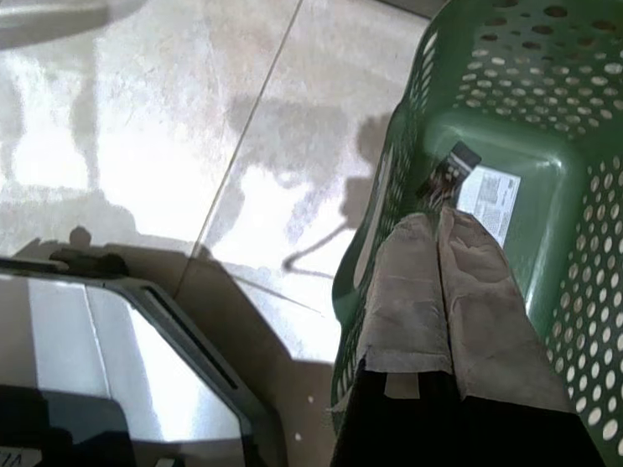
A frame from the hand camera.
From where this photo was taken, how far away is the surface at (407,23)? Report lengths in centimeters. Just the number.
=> 69.5
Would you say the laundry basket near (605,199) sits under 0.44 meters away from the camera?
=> No
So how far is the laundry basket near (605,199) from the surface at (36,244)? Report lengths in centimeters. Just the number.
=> 70.6
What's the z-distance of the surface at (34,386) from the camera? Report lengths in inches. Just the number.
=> 18.8
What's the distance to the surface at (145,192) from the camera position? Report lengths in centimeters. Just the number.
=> 73.1
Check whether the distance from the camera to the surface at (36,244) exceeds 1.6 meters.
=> No
